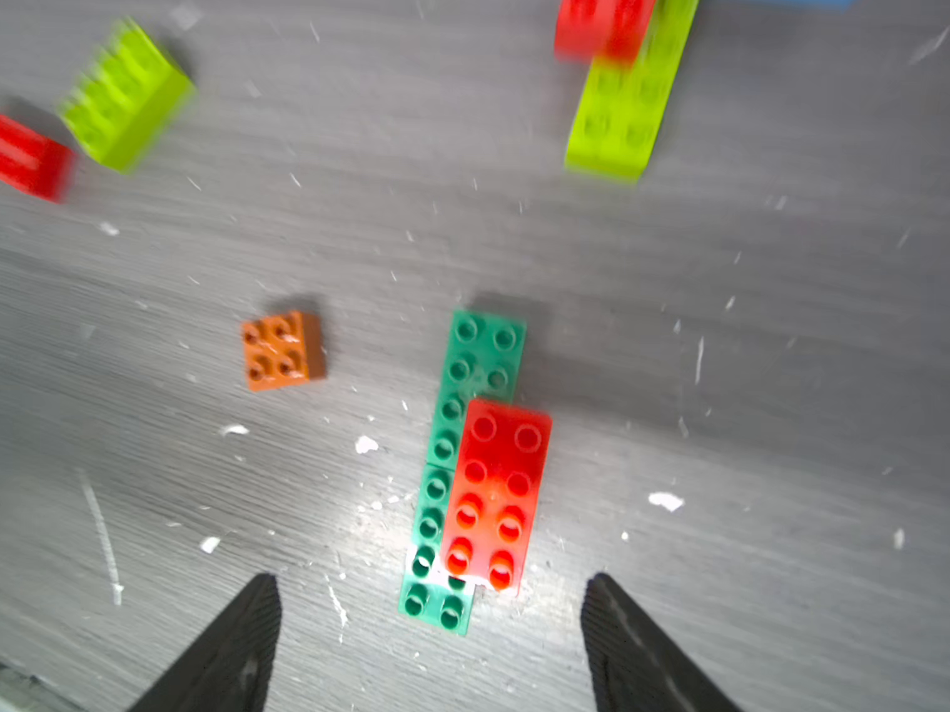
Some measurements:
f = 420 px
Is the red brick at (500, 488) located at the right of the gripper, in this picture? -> yes
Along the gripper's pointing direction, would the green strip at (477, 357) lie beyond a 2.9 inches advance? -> yes
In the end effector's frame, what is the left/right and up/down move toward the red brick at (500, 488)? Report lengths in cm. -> Move the gripper 2.2 centimeters right and 2.5 centimeters down.
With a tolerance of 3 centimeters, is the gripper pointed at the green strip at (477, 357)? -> yes
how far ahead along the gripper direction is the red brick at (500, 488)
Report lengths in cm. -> 5.7 centimeters or so.
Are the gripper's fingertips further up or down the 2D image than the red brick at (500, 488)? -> In the 2D image, the gripper's fingertips appear further down.
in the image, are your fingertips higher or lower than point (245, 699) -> The fingertips are higher in the image.
